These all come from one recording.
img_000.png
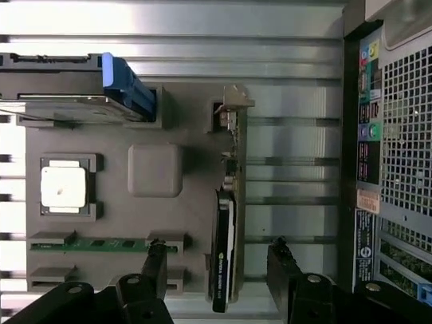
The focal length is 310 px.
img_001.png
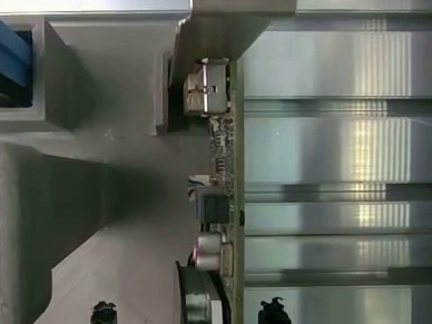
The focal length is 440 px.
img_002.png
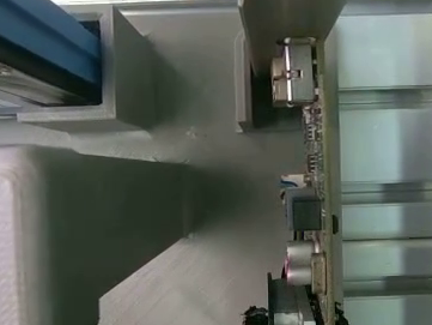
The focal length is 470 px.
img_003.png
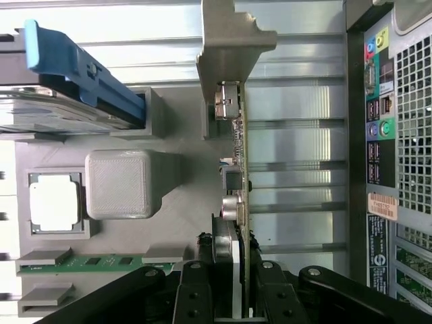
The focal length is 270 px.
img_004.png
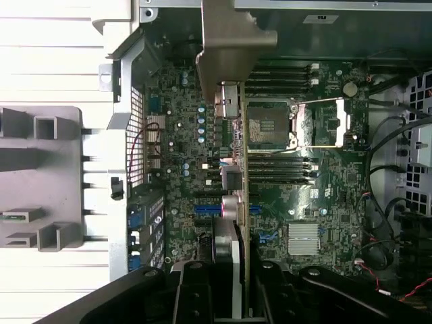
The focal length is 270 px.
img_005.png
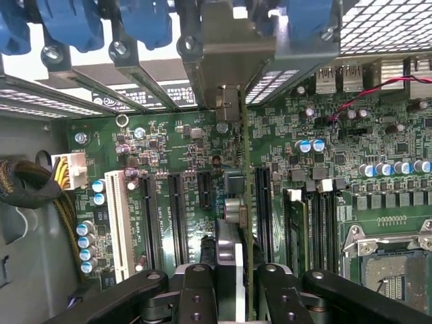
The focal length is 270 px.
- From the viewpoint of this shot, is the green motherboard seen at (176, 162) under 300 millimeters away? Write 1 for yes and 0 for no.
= 1
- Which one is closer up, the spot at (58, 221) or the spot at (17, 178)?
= spot at (17, 178)
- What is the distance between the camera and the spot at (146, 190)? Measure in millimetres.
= 187
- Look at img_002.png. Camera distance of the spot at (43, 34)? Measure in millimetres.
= 129
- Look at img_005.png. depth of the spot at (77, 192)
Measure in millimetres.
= 189
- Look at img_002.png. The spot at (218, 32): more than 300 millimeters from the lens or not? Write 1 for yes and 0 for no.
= 0
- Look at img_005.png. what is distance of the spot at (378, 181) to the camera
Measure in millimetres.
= 193
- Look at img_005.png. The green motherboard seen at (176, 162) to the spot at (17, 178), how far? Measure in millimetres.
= 92
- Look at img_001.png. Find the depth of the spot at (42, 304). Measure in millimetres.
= 66
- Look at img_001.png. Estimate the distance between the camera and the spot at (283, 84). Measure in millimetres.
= 210
